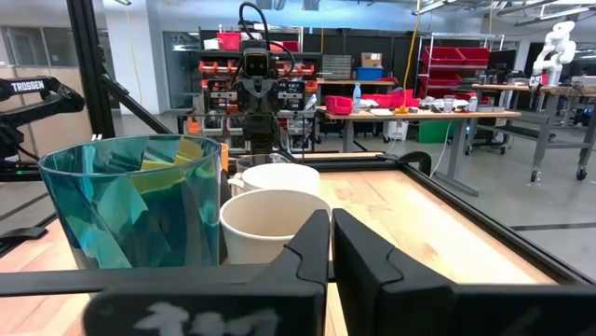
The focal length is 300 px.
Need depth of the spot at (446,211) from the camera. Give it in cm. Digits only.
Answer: 55.1
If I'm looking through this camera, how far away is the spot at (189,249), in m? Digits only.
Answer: 0.170
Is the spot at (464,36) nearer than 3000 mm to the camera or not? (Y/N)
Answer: N
